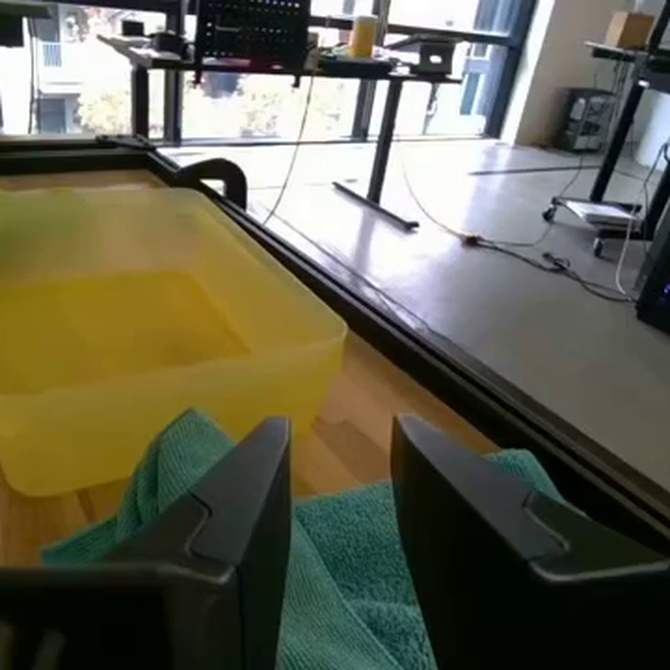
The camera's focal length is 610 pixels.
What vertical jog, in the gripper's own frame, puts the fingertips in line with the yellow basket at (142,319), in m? down by 0.086
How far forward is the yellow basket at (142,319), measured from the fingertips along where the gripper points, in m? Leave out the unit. 0.321
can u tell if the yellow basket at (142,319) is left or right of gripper left
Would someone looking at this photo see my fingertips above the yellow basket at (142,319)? no
